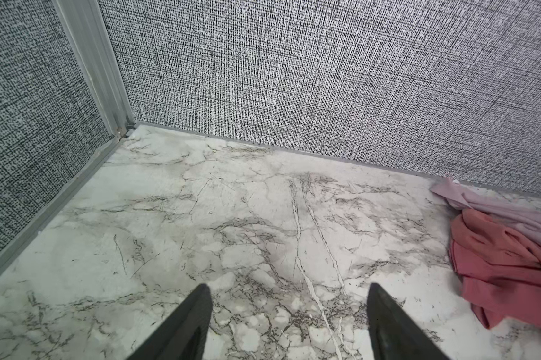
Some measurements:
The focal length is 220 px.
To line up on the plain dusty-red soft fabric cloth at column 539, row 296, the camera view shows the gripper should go down.
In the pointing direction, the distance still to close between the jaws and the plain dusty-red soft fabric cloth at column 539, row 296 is 5.4 inches.
